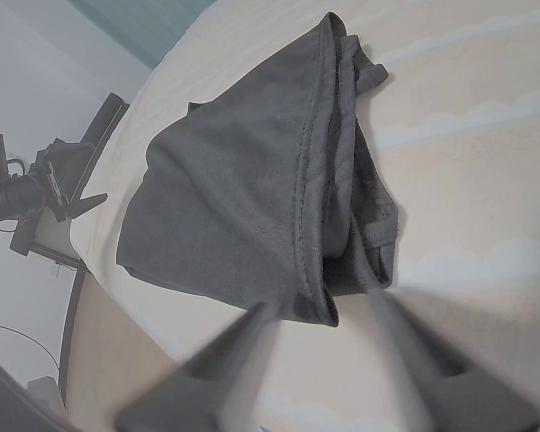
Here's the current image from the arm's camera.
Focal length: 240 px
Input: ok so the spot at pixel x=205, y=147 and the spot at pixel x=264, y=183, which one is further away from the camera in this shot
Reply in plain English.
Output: The farther one is the spot at pixel x=205, y=147.
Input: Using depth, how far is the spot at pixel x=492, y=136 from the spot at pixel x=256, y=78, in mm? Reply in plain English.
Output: They're about 230 millimetres apart.
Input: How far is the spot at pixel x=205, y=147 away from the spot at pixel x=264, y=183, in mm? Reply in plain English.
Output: They're about 100 millimetres apart.
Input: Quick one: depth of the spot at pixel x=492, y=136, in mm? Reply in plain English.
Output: It's 85 millimetres away.
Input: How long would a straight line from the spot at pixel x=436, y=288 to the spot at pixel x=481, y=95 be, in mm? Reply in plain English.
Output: Around 107 millimetres, point to point.
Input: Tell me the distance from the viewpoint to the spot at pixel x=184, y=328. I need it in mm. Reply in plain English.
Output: Depth: 196 millimetres.
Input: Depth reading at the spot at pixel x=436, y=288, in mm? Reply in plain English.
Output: It's 88 millimetres away.
